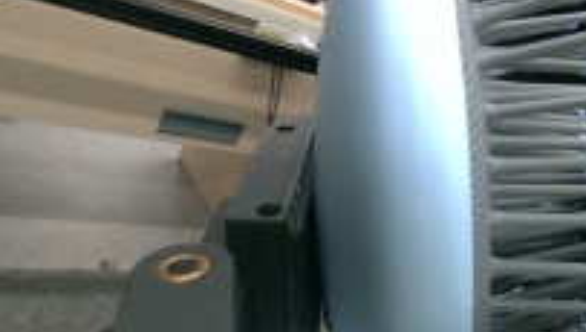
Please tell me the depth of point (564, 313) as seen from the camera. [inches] Depth: 3.1 inches.
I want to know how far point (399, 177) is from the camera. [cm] About 7.2 centimeters.
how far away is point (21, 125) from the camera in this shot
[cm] Roughly 203.0 centimeters.
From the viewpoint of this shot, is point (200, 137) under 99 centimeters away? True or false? false
